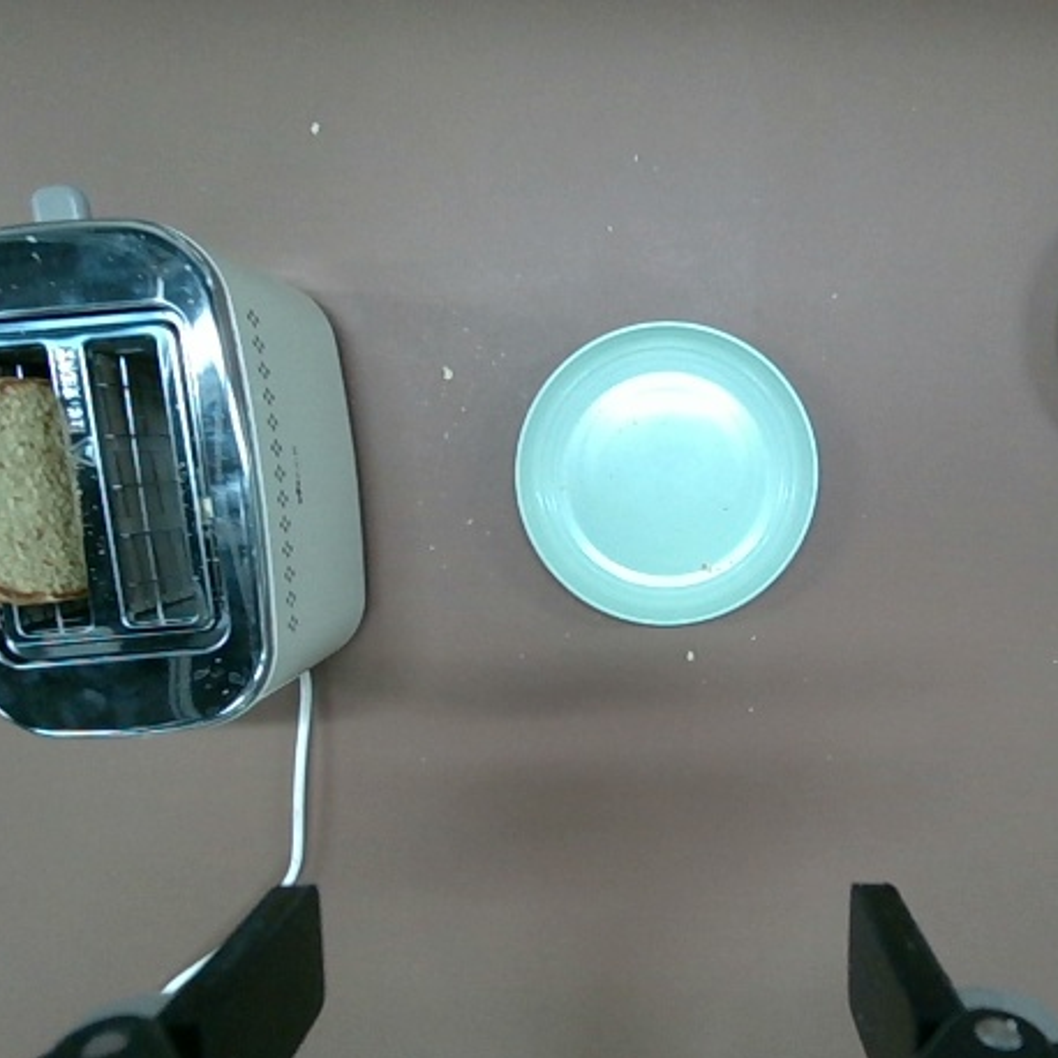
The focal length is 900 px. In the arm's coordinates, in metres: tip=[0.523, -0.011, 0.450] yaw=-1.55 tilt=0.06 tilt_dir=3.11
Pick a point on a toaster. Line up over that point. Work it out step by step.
Toaster: pixel (192, 368)
Where the gripper would land: (632, 558)
Offset right in the picture ≈ -0.202 m
Offset up in the picture ≈ 0.118 m
Picture right, in the arm's axes = (cos(yaw), sin(yaw)) = (cos(-1.55), sin(-1.55)) = (0.021, -1.000)
Picture up, in the arm's axes = (-sin(yaw), cos(yaw)) = (1.000, 0.021)
Move = offset right * picture right + offset up * picture up = -0.202 * (0.021, -1.000) + 0.118 * (1.000, 0.021) = (0.114, 0.204) m
Goal = tip + move = (0.523, -0.011) + (0.114, 0.204) = (0.637, 0.193) m
Distance to move = sqrt(0.114^2 + 0.204^2) = 0.234 m
Already lined up (within 0.02 m)? 0.234 >= 0.02, so no
